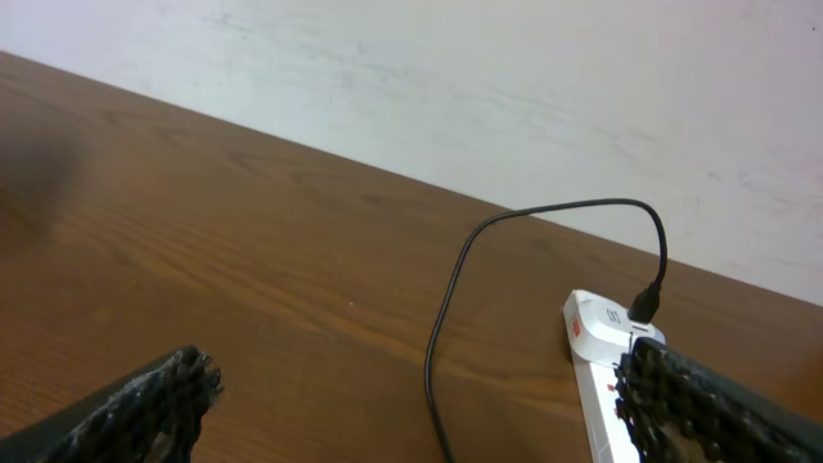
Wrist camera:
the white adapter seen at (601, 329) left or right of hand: right
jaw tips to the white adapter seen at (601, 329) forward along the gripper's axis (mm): 193
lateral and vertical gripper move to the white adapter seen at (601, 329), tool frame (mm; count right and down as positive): 150, 136
